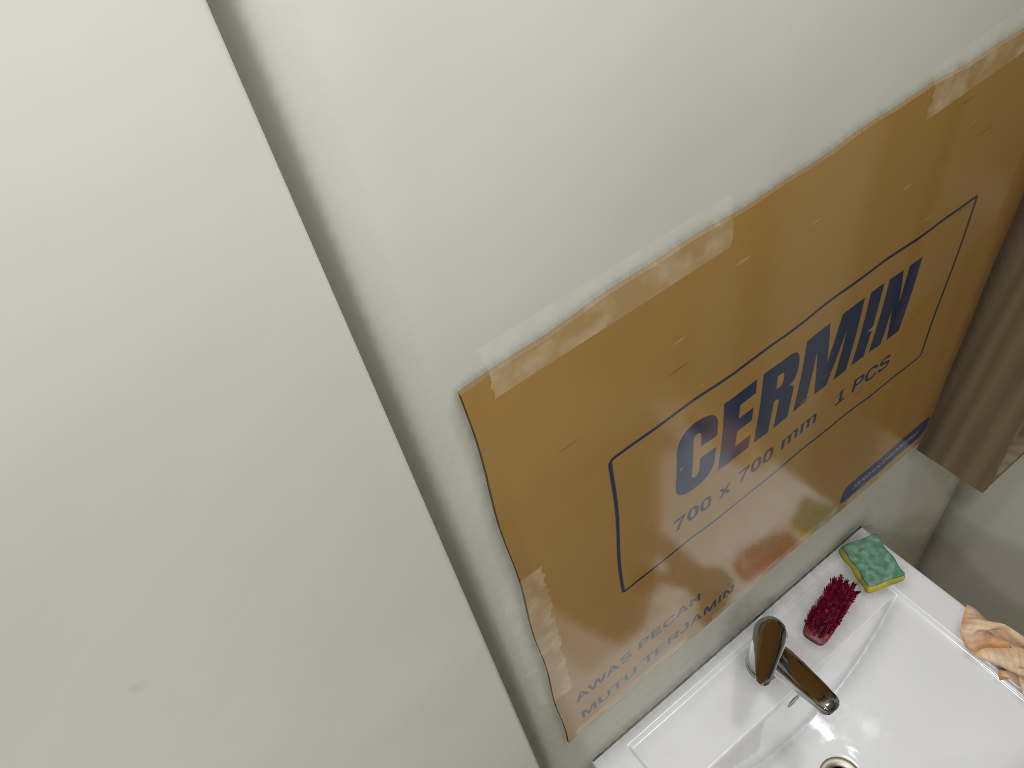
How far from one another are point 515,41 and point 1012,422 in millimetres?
1013

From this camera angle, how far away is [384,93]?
343mm

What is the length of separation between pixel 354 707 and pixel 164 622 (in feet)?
0.66

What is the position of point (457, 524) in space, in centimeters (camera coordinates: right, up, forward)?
(-4.1, -10.5, 57.4)

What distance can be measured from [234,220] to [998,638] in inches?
51.00

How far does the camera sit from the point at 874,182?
65.4cm

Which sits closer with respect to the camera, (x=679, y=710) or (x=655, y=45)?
(x=655, y=45)

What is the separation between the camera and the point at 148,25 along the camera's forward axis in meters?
0.23

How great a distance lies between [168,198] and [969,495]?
1772mm

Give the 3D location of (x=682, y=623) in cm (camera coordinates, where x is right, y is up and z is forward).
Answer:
(22.7, -31.9, 102.2)

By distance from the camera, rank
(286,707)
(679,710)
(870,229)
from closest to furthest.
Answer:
(286,707) < (870,229) < (679,710)

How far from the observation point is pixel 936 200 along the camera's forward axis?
2.461 ft

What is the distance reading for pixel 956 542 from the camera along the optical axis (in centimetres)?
174.2

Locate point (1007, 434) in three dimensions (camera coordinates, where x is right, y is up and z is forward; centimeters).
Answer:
(70.3, -7.2, 109.0)

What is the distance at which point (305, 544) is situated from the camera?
40.5 centimetres

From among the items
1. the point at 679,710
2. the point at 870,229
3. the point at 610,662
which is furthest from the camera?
the point at 679,710

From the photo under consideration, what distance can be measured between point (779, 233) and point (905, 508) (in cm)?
107.5

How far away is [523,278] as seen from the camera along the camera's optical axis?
0.47 meters

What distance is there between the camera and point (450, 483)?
0.54 meters

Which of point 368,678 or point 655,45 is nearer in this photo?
point 655,45

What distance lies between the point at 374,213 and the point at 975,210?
72.9cm

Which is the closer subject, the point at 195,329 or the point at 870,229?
the point at 195,329

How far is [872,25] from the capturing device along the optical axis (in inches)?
21.03
